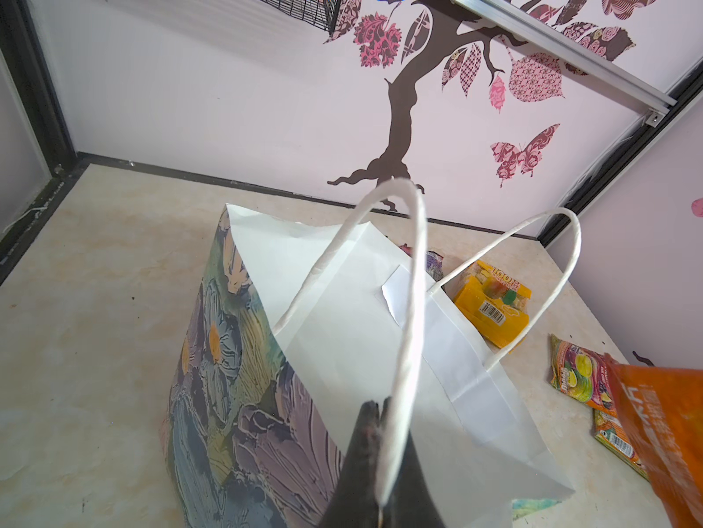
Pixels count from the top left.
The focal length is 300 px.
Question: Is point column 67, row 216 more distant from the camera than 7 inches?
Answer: yes

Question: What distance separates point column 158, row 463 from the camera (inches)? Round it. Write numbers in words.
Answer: thirteen inches

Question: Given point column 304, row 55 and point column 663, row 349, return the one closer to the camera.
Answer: point column 304, row 55

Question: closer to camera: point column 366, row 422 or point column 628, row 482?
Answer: point column 366, row 422

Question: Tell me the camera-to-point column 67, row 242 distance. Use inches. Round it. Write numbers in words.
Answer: seventeen inches

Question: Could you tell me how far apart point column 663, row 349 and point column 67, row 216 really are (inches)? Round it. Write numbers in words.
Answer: forty-seven inches

